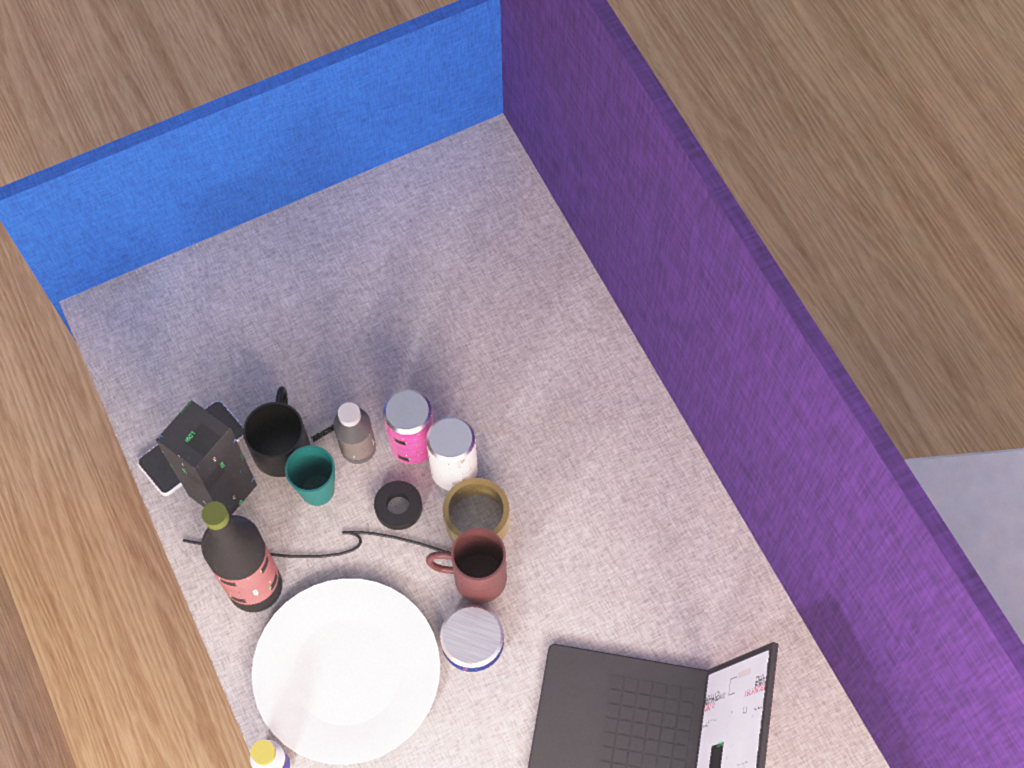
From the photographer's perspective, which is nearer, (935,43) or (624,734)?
(624,734)

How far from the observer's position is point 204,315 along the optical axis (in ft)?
7.499

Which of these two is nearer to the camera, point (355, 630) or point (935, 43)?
point (355, 630)

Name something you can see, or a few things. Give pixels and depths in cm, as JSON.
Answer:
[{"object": "mug", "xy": [274, 434], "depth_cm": 220.3}, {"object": "cup", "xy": [312, 474], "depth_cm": 217.2}]

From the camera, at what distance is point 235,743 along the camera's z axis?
282.4 centimetres

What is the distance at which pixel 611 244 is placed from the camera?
2173mm

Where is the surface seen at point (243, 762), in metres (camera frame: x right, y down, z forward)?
(-0.490, 0.691, 2.810)

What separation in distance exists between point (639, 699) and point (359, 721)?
0.371m

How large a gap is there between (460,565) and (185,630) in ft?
3.233

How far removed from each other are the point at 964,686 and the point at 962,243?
177.1 cm

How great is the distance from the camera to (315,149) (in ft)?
7.451

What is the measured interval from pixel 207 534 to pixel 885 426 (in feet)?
5.285

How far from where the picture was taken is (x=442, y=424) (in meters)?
2.079

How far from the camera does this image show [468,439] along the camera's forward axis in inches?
81.47

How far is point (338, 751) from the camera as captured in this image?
200.9cm

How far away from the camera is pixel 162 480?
7.123ft

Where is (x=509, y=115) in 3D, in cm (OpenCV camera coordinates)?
(-0.4, -41.8, 239.5)

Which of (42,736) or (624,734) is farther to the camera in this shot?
(42,736)
